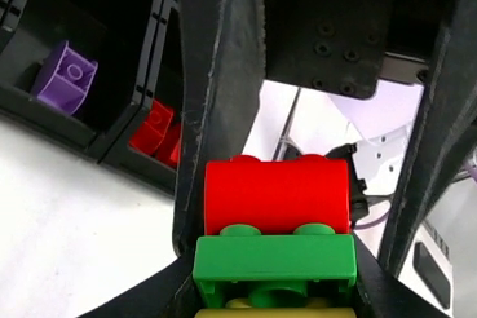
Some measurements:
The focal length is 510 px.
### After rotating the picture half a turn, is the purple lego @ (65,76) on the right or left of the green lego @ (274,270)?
Right.

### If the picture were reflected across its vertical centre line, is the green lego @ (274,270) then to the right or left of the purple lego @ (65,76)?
Left.

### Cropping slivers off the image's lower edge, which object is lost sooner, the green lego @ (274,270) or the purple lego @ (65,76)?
The green lego.

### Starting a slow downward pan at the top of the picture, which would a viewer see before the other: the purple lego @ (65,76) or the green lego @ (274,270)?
The purple lego.

